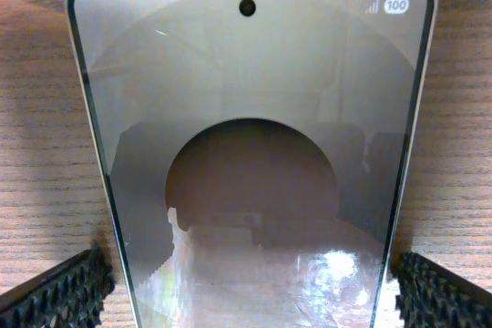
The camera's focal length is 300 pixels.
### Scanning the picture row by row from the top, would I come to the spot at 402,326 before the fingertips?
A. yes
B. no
B

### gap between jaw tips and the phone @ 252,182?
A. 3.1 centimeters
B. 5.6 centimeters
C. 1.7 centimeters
A

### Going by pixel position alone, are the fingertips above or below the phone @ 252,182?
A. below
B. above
A

